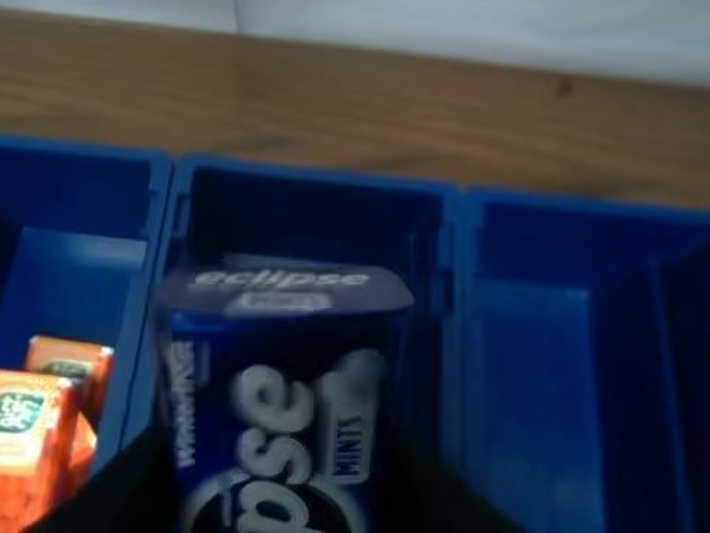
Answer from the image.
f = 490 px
### What is the current distance between the fingertips and the dark blue mint tin near x=289, y=393?
Estimated at 2.8 cm.

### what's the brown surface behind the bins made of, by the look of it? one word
Wood

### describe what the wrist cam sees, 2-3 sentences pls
A dark blue Eclipse mints container is close to the camera, in front of a row of blue plastic bins. The bin on the left holds some small orange-red packs, and the one on the right looks empty from here. Behind the bins there's a brown wood-look surface and a pale wall or backdrop.

